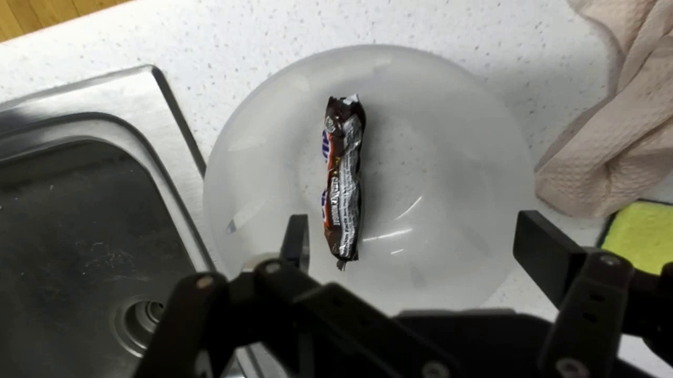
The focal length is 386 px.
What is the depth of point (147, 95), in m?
0.289
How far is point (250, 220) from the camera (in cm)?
28.4
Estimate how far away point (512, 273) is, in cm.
34.4
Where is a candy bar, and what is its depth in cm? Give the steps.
Pixel: (344, 178)
Edges: (337, 267), (345, 97)
Apparent size = √((345 − 337)² + (267 − 97)²) = 170 px
Actual size ≈ 13.5 cm
Distance = focal length × actual size / apparent size = 386 × 13.5 / 170 = 30.7 cm
